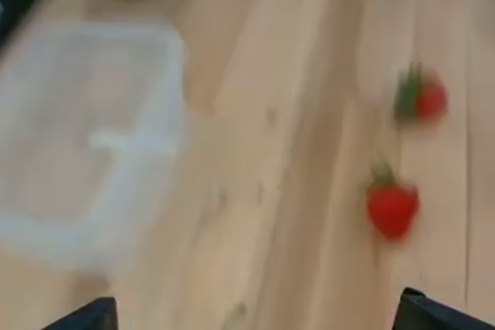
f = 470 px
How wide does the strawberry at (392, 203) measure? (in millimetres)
About 35 millimetres.
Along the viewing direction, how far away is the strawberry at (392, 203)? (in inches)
I'd say 11.2 inches.
